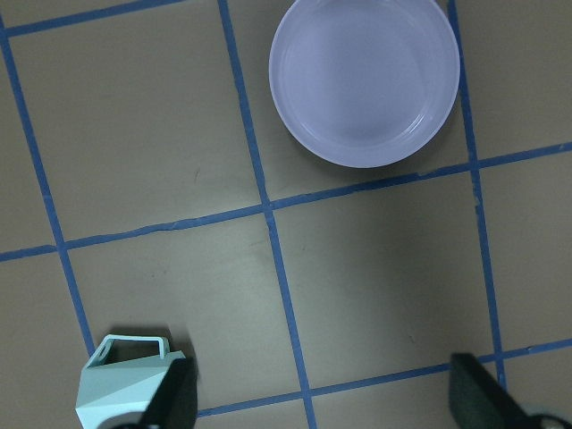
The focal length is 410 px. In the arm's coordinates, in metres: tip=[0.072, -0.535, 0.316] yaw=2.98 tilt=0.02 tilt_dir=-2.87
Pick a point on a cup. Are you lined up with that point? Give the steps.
Cup: at (125, 386)
Spot straight below the gripper: (295, 237)
Error right in the image ≈ -0.184 m
Error up in the image ≈ -0.146 m
Image right, in the arm's axes = (cos(yaw), sin(yaw)) = (cos(2.98), sin(2.98)) = (-0.987, 0.161)
Image up, in the arm's axes = (-sin(yaw), cos(yaw)) = (-0.161, -0.987)
Move = error right · image right + error up · image up = -0.184 · (-0.987, 0.161) + (-0.146) · (-0.161, -0.987) = (0.205, 0.114) m
New position = tip + move = (0.072, -0.535) + (0.205, 0.114) = (0.277, -0.421) m
Distance to move = √(0.205² + 0.114²) = 0.235 m
Lined up (within 0.02 m)? 0.235 ≥ 0.02, so no
